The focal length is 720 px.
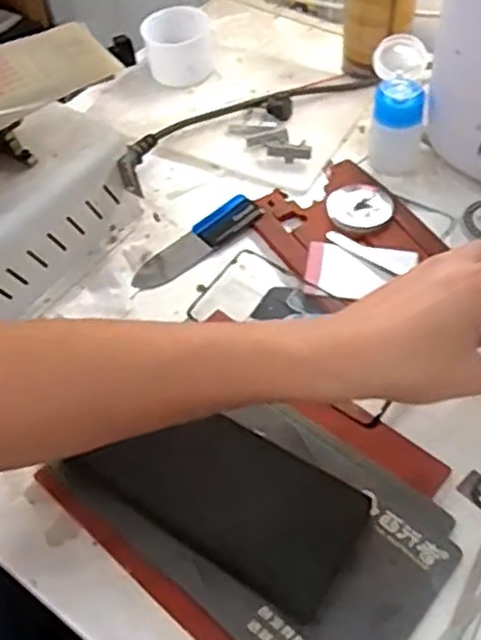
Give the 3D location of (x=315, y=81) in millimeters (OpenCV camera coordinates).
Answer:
(73, -234, 691)

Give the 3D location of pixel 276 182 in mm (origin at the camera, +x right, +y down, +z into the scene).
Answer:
(31, -120, 617)

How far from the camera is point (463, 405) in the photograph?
1.560ft

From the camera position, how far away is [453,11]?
496 millimetres

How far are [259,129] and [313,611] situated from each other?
0.41 metres

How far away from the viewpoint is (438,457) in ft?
1.47

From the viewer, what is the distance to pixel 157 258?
0.57 metres

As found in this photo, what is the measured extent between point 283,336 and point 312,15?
0.53 m

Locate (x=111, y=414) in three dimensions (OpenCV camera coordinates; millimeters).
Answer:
(-64, 47, 362)

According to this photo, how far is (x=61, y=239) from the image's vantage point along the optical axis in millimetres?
541

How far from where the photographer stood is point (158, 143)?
64.2 centimetres

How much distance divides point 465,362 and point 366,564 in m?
0.12

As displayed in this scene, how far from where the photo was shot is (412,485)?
0.44m

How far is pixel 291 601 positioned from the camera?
0.39 meters

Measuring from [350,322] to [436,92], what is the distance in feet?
0.87

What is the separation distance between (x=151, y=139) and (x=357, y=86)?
0.20 m

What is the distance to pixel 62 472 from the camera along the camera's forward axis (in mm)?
443
